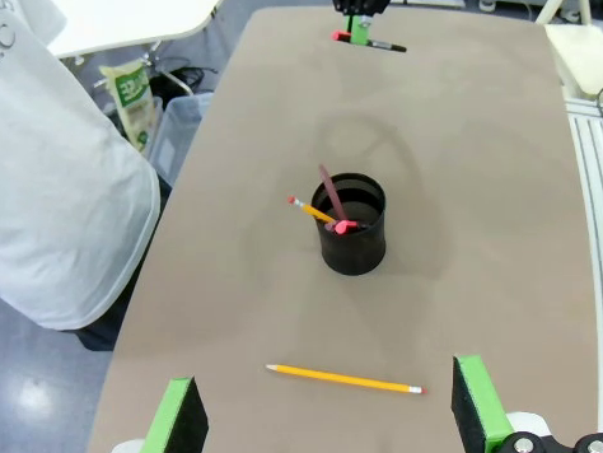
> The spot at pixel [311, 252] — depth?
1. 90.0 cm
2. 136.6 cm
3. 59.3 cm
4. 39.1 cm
3. 59.3 cm
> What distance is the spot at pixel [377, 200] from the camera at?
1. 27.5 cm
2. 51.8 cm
2. 51.8 cm
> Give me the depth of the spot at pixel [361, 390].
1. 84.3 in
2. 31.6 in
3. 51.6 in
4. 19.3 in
4. 19.3 in
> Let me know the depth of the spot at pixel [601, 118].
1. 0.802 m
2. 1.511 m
1. 0.802 m
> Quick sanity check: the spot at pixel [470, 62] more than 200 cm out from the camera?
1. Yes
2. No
2. No
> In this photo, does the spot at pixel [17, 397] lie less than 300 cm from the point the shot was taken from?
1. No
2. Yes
2. Yes
